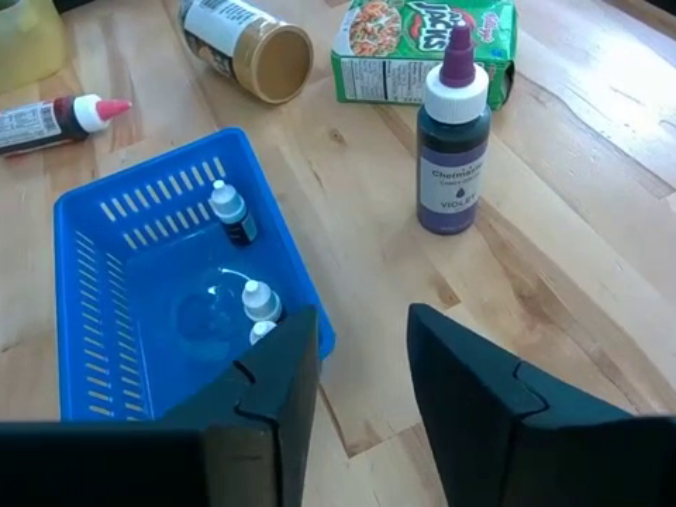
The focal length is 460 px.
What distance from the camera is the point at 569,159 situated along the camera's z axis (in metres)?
0.289

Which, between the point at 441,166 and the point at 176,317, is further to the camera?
the point at 176,317

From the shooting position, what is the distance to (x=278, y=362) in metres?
0.075

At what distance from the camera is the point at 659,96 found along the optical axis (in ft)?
1.009

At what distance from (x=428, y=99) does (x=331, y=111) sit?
15.3 cm

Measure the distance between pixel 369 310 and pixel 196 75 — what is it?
0.281 metres

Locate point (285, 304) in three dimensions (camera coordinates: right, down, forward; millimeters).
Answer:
(-28, 27, 245)

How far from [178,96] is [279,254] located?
228 mm

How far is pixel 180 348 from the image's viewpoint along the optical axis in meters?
0.252

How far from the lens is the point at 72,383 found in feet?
0.620

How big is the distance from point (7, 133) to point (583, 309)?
41.7cm

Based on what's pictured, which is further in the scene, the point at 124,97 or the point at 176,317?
the point at 124,97

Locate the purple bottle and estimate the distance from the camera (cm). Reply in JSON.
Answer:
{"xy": [452, 138], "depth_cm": 21.0}

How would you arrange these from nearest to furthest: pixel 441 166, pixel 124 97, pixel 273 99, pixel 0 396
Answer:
pixel 441 166
pixel 0 396
pixel 273 99
pixel 124 97

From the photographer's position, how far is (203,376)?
241mm

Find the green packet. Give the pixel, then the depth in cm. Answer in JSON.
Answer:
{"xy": [423, 45], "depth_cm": 30.9}

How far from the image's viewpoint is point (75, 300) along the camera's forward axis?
0.719 feet

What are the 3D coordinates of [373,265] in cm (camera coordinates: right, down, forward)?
(2.1, 0.7, 26.6)

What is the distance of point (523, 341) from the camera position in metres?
0.229
